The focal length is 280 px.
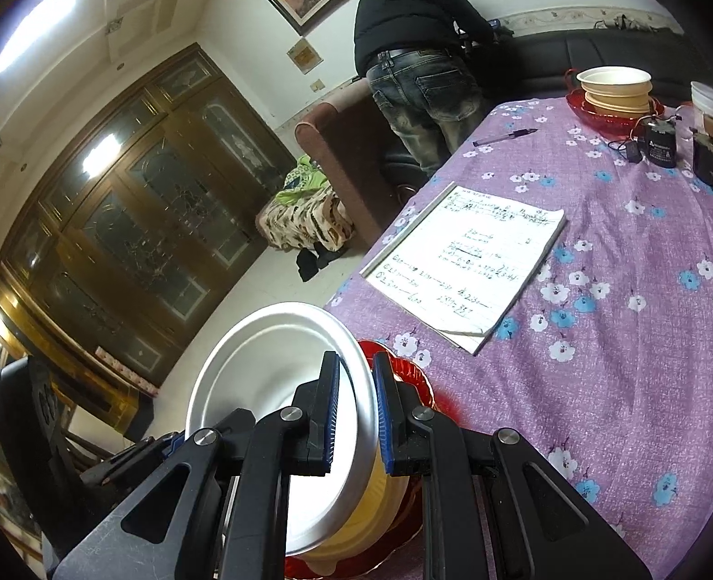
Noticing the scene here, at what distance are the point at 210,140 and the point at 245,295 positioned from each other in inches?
67.79

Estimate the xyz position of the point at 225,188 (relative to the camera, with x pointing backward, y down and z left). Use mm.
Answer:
(-2633, -1089, 1392)

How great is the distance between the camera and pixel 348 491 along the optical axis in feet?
0.278

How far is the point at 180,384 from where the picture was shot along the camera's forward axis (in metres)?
2.182

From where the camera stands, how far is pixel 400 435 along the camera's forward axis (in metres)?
0.073

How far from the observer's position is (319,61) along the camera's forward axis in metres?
1.718

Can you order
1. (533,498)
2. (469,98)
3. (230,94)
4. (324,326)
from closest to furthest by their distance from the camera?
(533,498) → (324,326) → (469,98) → (230,94)

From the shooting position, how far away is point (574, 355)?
159mm

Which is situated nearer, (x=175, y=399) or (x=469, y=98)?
(x=469, y=98)

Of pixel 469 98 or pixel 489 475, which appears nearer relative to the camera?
pixel 489 475

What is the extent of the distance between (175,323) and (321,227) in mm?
1997

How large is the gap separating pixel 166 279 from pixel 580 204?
3084mm

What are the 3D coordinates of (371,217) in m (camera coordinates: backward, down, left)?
(-1.418, -0.371, -0.078)

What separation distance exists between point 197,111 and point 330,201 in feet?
7.081

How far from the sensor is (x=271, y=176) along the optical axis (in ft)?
9.632

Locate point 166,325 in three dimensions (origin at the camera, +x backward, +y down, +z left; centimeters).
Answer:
(-245.2, 36.8, 199.7)

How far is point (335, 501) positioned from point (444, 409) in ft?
0.447

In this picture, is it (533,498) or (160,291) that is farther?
(160,291)

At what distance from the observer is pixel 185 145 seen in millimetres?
2236

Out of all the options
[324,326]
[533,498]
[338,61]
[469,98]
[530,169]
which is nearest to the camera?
[533,498]

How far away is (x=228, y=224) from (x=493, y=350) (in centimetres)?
302.7

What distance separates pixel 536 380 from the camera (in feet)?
0.547

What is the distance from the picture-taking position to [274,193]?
2997 millimetres
